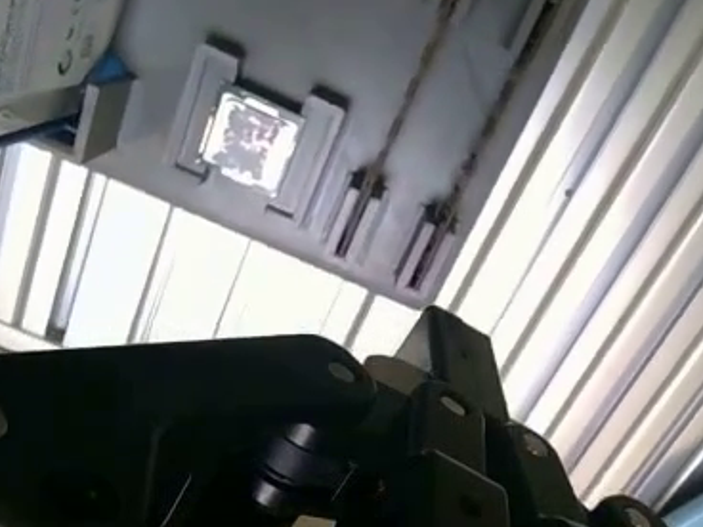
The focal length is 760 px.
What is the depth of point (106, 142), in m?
0.318
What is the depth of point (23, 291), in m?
0.375
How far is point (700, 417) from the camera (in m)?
0.402
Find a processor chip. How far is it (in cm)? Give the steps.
Position in the image: (249, 146)
Edges: (210, 123), (291, 157)
Span in pixels = √((291 - 210)² + (157 - 123)²) = 88 px
Actual span ≈ 3.6 cm
Distance = focal length × actual span / span in pixels = 760 × 3.6 / 88 = 31.1 cm
